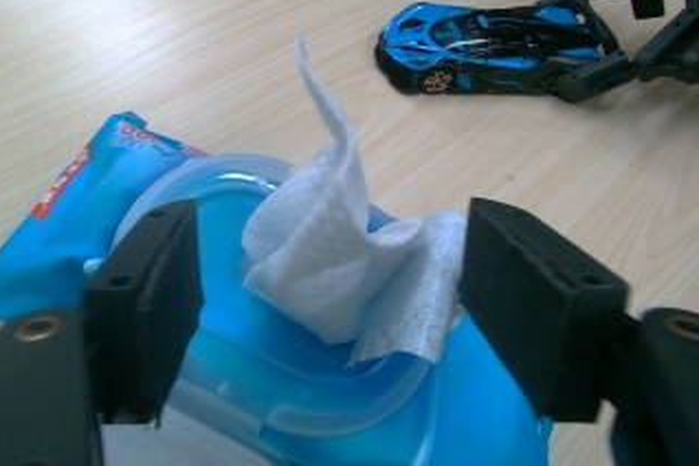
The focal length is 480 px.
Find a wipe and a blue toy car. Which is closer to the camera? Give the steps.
Wipe: at (361, 284), depth ≈ 11.9 cm
Blue toy car: at (451, 49), depth ≈ 30.4 cm
Compare the depths: 11.9 < 30.4
Closer to the camera: wipe
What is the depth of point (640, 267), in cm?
25.1
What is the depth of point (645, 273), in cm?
24.9
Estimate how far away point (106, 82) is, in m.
0.297
